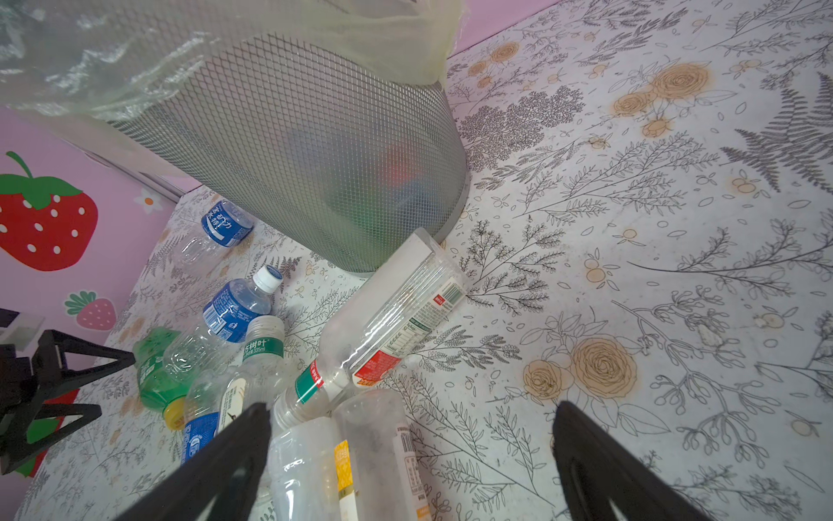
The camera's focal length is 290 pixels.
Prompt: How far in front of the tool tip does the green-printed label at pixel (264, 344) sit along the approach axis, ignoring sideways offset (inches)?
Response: 7.3

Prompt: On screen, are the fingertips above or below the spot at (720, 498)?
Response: above

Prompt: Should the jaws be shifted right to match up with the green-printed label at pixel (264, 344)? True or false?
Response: false

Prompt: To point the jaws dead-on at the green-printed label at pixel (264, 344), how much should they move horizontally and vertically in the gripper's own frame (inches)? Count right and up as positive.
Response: [-6.2, -5.5]

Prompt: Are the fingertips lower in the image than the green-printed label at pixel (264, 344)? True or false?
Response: true

